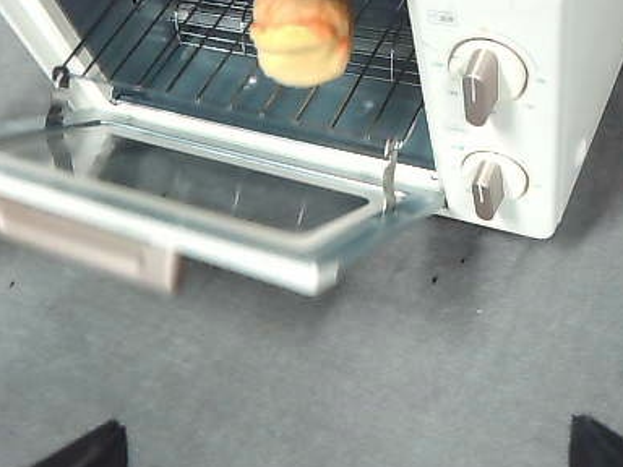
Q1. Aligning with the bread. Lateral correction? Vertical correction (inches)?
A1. 1.0 left, then 1.9 up

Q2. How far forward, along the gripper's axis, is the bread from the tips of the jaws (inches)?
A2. 11.6

